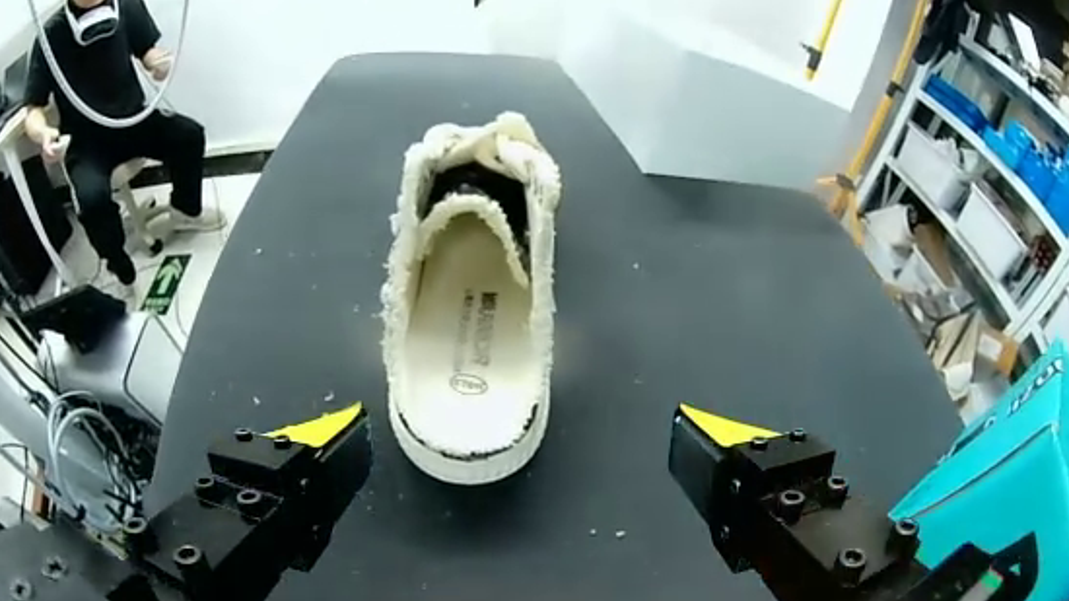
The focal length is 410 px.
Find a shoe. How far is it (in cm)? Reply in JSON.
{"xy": [469, 286], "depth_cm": 22.6}
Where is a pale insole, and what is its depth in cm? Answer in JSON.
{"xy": [469, 384], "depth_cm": 18.3}
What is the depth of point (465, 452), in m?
0.149
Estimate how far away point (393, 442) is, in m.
0.184
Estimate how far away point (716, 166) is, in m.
0.416
